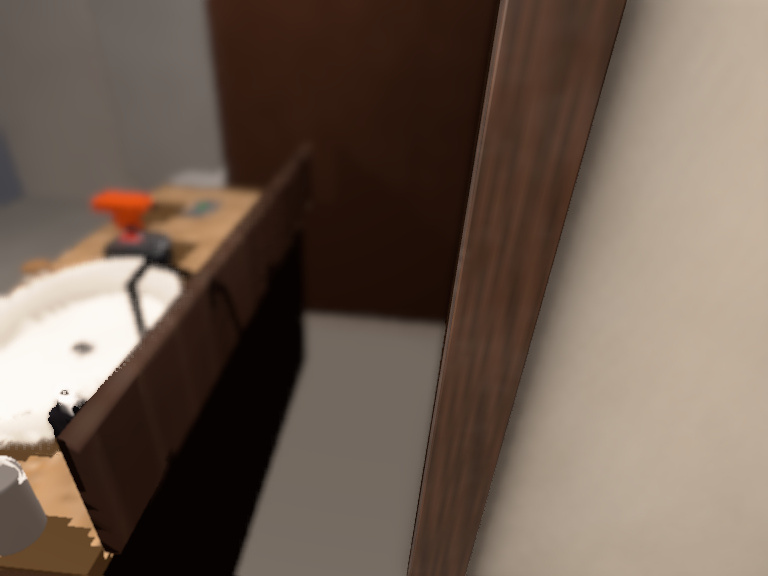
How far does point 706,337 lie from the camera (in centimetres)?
40.7

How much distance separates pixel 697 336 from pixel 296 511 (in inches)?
16.45

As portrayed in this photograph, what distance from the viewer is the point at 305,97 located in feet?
0.930

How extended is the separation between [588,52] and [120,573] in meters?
0.728

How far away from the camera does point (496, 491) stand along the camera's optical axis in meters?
0.532

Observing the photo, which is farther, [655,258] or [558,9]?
[655,258]

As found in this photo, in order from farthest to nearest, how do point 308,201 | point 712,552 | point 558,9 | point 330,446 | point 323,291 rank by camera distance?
point 712,552 → point 330,446 → point 323,291 → point 308,201 → point 558,9

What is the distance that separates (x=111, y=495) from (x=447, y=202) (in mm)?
473

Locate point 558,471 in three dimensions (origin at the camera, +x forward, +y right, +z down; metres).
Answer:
(0.508, 0.186, 0.196)

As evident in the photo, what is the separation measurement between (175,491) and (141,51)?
0.418 metres

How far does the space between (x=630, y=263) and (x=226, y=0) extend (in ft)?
1.095

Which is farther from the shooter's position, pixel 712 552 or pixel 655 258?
pixel 712 552

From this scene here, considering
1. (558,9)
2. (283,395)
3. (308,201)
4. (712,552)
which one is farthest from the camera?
(712,552)

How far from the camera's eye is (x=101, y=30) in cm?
27.2

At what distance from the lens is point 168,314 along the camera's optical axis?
37.5 cm

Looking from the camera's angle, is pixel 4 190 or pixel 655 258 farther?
pixel 655 258

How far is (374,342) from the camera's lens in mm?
375

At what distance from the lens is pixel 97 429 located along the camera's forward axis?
452 mm

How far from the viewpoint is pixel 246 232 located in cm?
33.3

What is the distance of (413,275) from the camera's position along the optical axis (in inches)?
13.44

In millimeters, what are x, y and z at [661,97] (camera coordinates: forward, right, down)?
(313, 183, -125)

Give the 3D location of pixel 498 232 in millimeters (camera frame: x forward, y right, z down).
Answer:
(304, 73, -35)

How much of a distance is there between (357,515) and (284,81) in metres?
0.418
